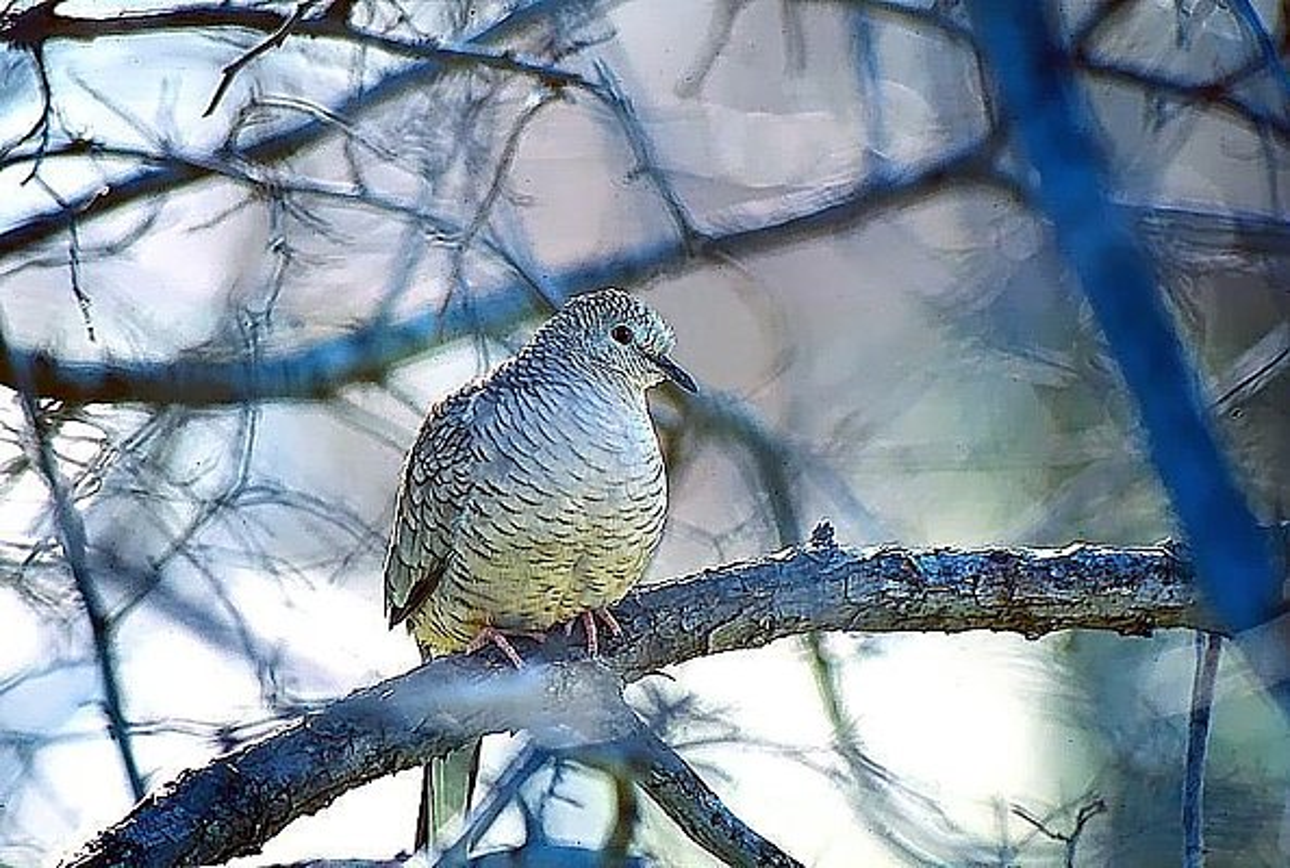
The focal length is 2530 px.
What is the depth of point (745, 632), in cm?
73.1
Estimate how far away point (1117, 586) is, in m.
0.731
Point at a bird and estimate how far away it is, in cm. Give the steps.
Pixel: (533, 500)
Endpoints: (415, 843), (624, 291)
Span in pixels = sqrt((624 - 415)^2 + (843 - 291)^2) = 590 px
True span ≈ 18.0 cm
Depth = focal length * true span / span in pixels = 2530 * 18.0 / 590 = 77.2 cm
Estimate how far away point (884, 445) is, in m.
0.771
